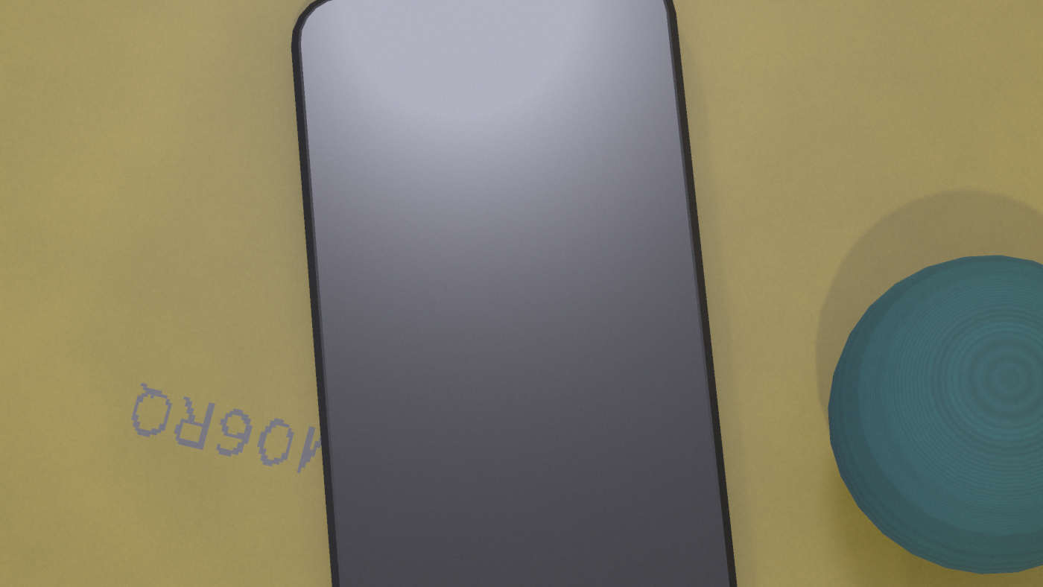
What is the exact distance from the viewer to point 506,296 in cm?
62.4

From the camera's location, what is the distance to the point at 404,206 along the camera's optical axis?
24.73 inches

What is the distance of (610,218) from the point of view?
0.63 m

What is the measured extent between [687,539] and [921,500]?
0.175ft

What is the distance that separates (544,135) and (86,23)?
0.09 m

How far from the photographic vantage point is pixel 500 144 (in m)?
0.63

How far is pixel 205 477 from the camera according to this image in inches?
24.57

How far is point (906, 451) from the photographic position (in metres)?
0.57

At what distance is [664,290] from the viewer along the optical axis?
2.046 feet

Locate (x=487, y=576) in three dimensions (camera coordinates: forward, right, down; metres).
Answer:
(0.611, -0.006, 0.052)

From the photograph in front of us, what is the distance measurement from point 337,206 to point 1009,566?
5.60 inches

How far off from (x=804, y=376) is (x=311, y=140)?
10.3cm

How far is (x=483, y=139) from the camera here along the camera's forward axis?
0.63m

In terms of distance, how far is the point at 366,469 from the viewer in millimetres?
616

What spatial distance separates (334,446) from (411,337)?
2.5 centimetres

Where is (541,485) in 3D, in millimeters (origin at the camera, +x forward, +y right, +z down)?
(615, 4, 35)

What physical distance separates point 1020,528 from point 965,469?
1.5cm

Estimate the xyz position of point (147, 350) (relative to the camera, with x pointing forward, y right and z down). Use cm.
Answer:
(63.0, -7.0, 1.1)
